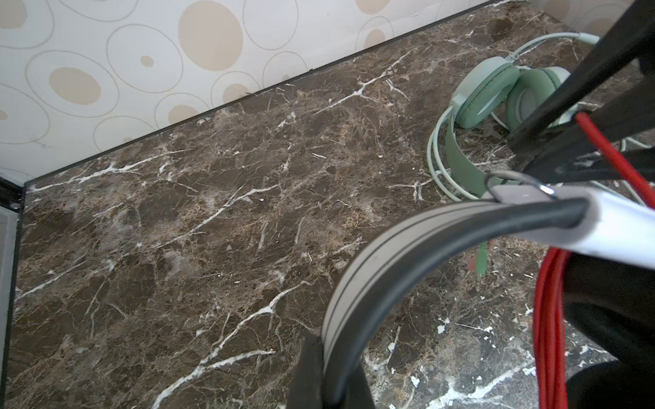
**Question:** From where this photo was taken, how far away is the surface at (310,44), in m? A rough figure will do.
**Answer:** 0.52 m

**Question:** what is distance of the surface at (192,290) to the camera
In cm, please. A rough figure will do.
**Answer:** 34 cm

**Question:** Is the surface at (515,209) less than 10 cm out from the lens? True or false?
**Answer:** True

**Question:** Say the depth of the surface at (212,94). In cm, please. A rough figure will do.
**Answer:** 50 cm

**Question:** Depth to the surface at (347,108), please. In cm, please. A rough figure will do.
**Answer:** 47 cm

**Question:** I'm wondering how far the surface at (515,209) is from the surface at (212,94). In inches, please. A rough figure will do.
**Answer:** 22 in

